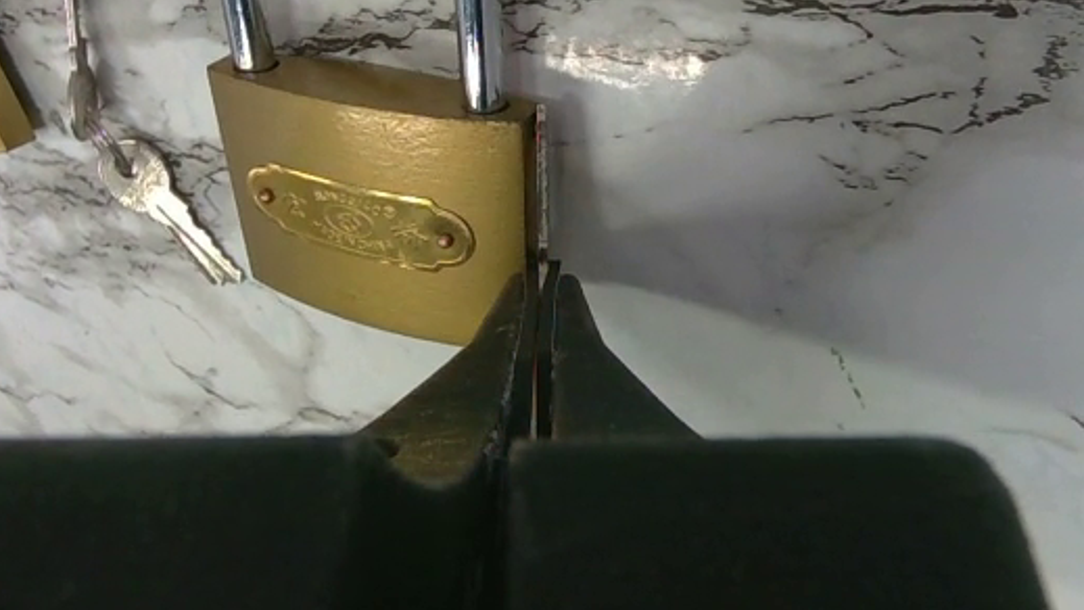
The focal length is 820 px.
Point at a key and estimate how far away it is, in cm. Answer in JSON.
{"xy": [145, 191], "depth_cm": 20.3}
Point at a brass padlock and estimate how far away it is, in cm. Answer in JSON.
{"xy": [387, 184], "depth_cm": 14.6}
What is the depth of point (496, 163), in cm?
13.8
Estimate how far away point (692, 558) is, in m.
0.031
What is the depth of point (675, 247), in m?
0.148
